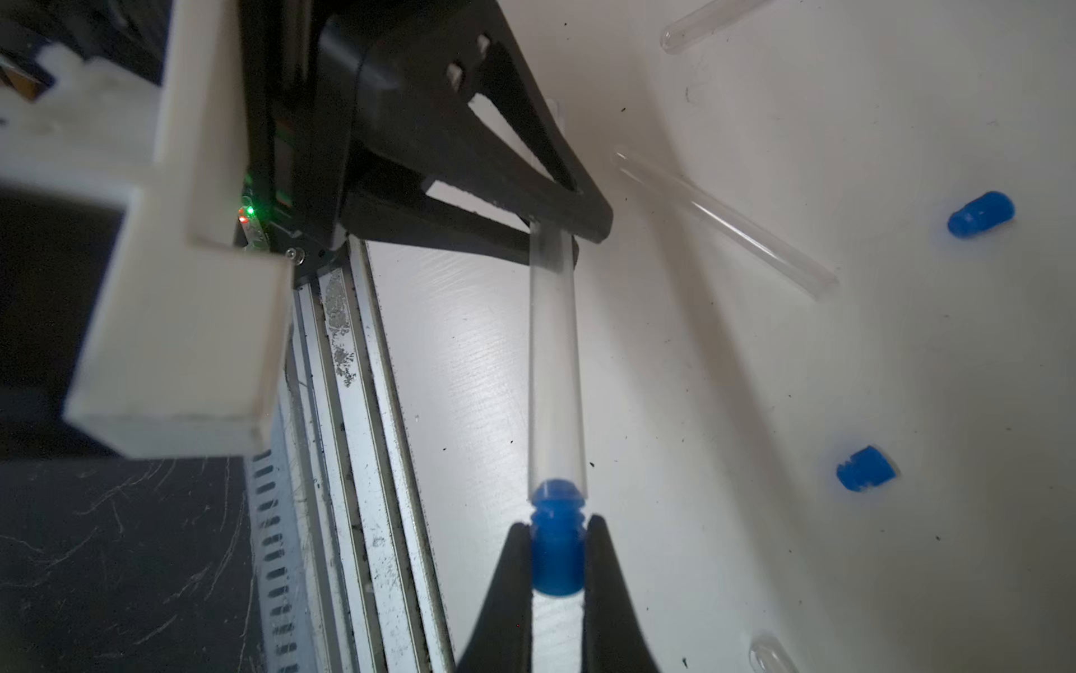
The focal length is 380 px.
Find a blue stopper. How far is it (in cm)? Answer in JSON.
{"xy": [558, 534], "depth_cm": 8.6}
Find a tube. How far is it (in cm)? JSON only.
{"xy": [805, 272], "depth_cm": 21.8}
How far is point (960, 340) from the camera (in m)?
0.197
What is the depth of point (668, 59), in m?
0.259
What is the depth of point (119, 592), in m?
0.288
